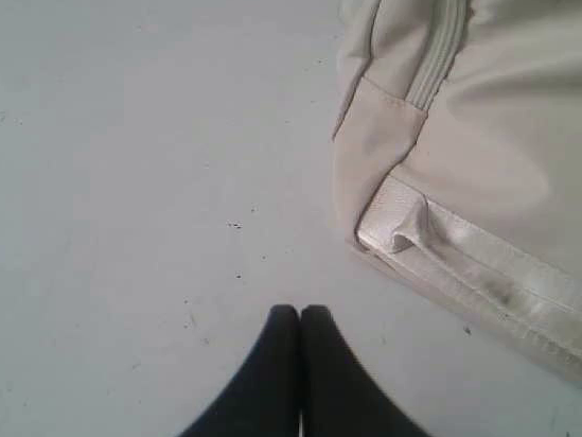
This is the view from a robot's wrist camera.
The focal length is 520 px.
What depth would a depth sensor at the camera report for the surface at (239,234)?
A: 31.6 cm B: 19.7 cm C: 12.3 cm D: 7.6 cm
A
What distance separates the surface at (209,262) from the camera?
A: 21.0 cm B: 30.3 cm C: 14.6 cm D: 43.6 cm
B
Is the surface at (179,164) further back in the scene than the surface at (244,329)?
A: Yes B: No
A
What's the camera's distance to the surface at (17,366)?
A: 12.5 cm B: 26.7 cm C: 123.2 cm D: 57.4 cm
B
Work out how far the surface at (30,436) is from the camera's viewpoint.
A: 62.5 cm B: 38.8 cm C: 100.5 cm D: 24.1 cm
D
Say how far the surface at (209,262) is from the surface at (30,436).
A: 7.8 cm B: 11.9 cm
B
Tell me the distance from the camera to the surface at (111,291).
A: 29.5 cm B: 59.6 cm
A
